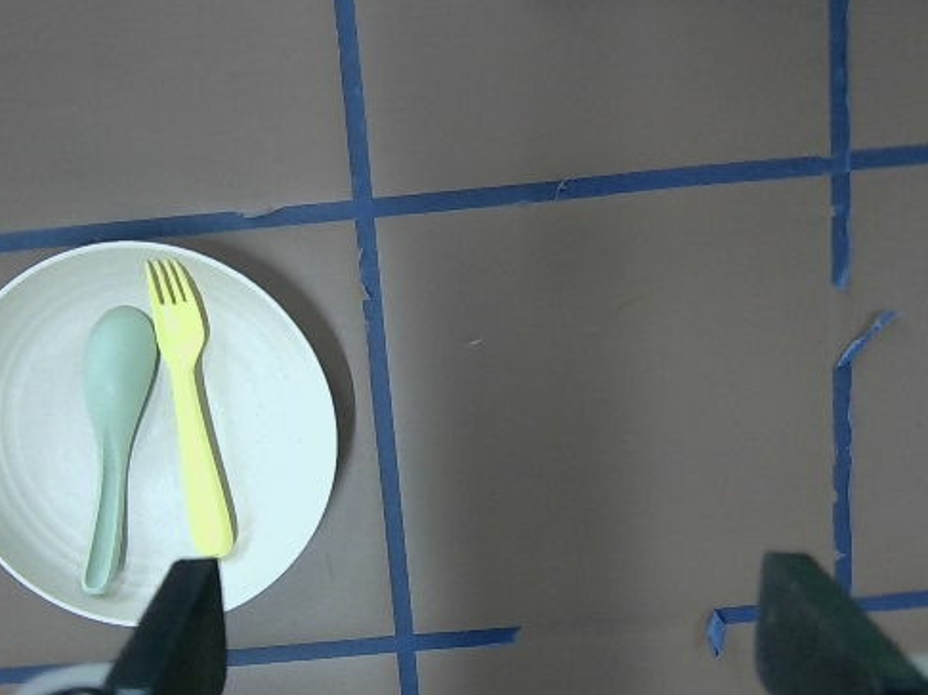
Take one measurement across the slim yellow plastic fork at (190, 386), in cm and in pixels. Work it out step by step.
Physical span: about 15.5 cm
Edges: (168, 259), (220, 557)
Apparent span = sqrt((220 - 168)^2 + (557 - 259)^2) = 303 px
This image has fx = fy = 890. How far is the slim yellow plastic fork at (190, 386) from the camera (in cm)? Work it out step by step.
Distance from the camera = focal length * physical span / apparent span = 890 * 15.5 / 303 = 45.5 cm
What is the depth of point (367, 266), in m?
0.455
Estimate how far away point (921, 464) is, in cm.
47.0
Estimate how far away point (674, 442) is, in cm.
46.8
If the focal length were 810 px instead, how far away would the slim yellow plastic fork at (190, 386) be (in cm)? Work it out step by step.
Distance from the camera = focal length * physical span / apparent span = 810 * 15.5 / 303 = 41.4 cm
